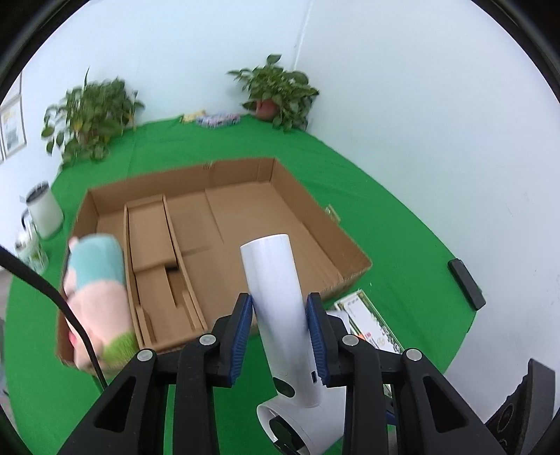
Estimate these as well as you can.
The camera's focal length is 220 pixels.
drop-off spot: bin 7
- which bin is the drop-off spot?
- bin 7
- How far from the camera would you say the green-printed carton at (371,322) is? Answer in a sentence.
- The green-printed carton at (371,322) has a depth from the camera of 32 cm.
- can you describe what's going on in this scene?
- a gripper with dark blue fingers is reaching over a green surface, with a long white object between the fingers. behind it is a big brown box with dividers, and a rounded teal and pink item sits at its left side. leafy plants stand toward the back against a pale wall.
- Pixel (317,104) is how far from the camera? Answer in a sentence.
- Relative to the camera, pixel (317,104) sits at a depth of 106 cm.
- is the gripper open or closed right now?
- it's open, with a gap between its two fingers.
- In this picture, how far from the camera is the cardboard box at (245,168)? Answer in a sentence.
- The picture puts the cardboard box at (245,168) at a depth of 56 cm.
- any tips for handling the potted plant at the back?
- hold it by the pot, not the leaves
